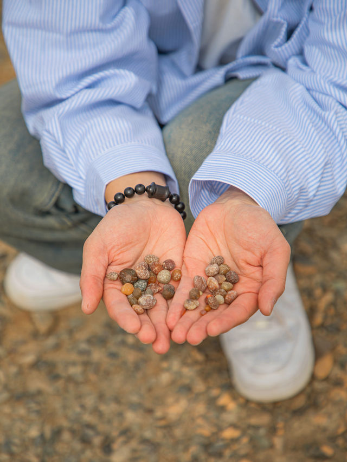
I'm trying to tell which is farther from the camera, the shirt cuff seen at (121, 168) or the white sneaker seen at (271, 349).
the white sneaker

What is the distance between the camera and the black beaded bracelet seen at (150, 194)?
approx. 71.9 centimetres

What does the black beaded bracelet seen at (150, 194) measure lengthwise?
approx. 7.8 centimetres

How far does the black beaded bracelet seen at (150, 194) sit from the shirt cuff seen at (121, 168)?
approx. 4.9 centimetres

